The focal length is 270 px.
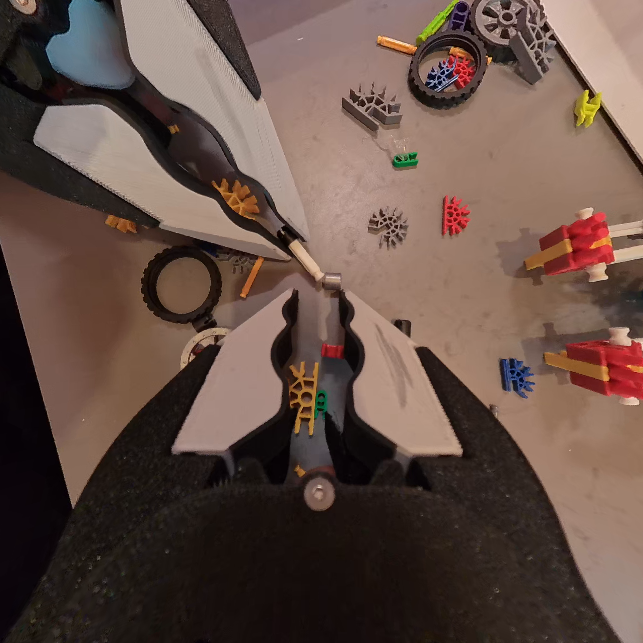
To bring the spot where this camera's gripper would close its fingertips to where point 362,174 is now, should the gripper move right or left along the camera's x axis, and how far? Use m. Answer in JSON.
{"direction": "right", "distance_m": 0.024}

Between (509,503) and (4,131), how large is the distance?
0.17 metres

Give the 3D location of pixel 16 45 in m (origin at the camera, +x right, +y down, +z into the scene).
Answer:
(-0.084, -0.076, 0.075)

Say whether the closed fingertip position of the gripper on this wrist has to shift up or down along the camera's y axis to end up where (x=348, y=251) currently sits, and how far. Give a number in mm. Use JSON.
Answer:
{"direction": "up", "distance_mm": 26}

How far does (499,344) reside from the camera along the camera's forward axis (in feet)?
0.49

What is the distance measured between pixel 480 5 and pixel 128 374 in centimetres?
30.5

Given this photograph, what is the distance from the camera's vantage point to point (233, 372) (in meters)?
0.08

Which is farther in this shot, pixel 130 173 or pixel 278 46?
pixel 278 46

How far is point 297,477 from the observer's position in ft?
0.48

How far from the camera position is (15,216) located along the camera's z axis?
167 mm

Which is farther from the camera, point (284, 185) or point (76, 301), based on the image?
point (76, 301)

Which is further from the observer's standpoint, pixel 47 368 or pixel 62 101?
pixel 47 368

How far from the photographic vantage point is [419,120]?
16.6 cm

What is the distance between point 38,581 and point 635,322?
0.37 meters

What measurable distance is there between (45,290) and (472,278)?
0.25 meters

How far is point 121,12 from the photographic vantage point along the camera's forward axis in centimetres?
7.8

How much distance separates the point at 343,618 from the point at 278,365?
58 millimetres

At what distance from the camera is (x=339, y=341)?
154mm

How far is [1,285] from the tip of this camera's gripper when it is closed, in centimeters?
21.9

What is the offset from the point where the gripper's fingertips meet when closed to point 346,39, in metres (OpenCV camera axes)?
(0.015, -0.166, 0.021)

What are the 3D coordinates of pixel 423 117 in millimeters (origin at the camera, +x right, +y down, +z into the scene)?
(63, -125, 166)

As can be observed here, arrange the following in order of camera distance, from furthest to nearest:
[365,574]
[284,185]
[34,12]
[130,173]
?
[284,185] → [130,173] → [34,12] → [365,574]

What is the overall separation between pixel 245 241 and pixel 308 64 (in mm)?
136

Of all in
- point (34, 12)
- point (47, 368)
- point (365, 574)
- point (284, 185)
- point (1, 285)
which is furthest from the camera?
point (1, 285)

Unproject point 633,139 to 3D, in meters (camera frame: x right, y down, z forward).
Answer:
(0.180, -0.105, 0.156)

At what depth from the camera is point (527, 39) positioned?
15.7 cm

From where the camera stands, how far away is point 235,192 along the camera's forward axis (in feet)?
0.52
